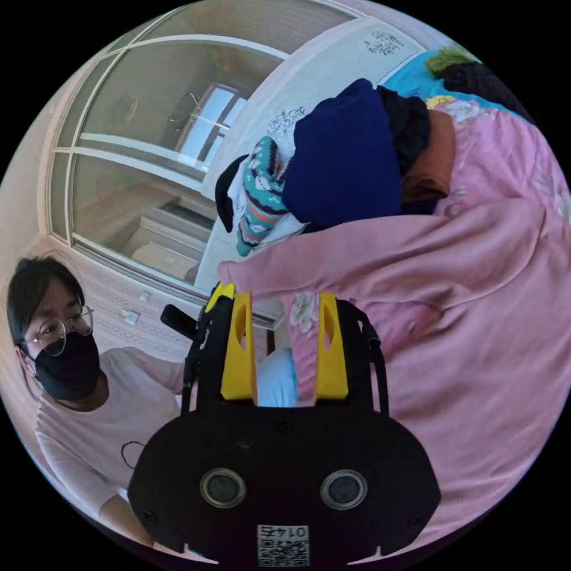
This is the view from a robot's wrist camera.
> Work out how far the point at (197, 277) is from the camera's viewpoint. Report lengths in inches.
56.9 inches
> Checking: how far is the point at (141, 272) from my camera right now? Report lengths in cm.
135.9 centimetres
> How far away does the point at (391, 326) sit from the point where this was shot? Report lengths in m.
0.215 metres
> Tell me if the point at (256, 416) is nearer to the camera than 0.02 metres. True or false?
False
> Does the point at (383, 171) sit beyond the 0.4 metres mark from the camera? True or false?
False
